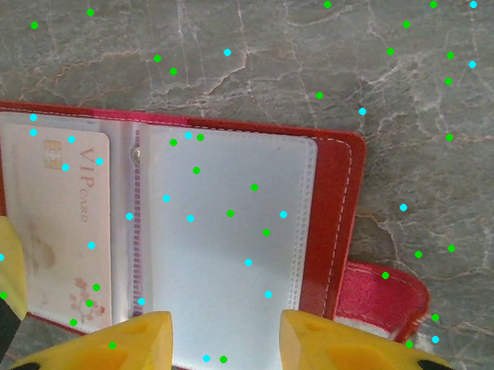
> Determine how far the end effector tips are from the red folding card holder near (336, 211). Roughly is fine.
around 2 inches
